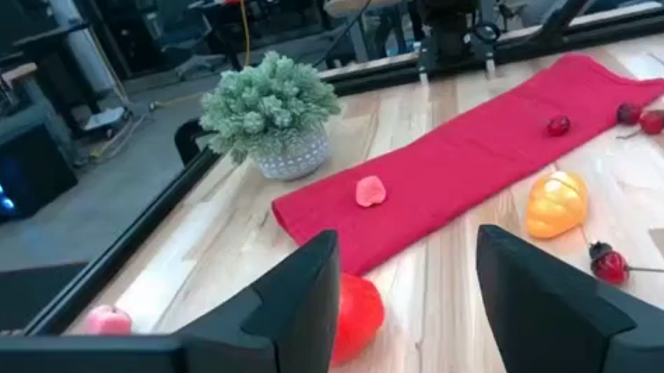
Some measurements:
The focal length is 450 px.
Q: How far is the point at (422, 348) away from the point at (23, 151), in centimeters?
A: 348.5 cm
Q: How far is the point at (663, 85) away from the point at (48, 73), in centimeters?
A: 424.6 cm
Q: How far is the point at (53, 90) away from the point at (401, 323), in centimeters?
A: 422.2 cm
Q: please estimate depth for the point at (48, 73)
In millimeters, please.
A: 3714 mm
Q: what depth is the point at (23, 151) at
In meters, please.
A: 3.076 m
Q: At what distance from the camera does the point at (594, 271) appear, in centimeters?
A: 29.1 cm
